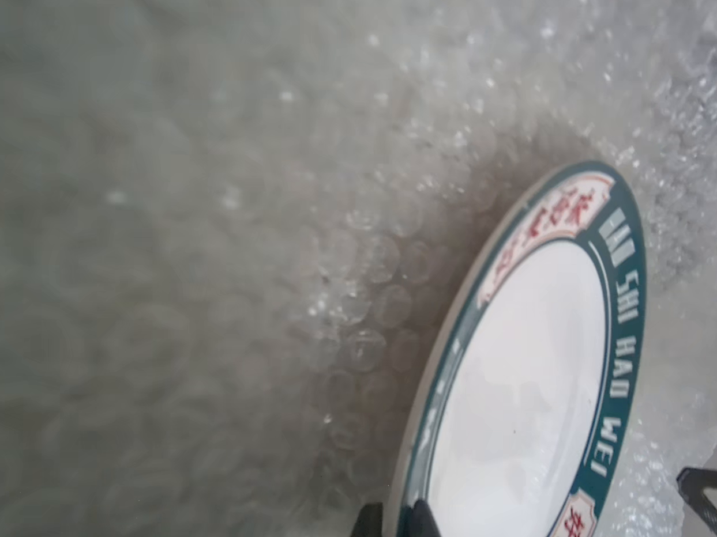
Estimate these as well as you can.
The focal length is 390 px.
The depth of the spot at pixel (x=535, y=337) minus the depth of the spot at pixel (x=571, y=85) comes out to 3.2 centimeters.
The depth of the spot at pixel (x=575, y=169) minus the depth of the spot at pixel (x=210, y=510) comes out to 2.6 centimeters.
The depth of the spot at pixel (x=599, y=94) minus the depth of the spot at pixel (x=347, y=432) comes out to 2.5 centimeters.
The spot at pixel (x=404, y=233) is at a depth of 8.2 centimeters.
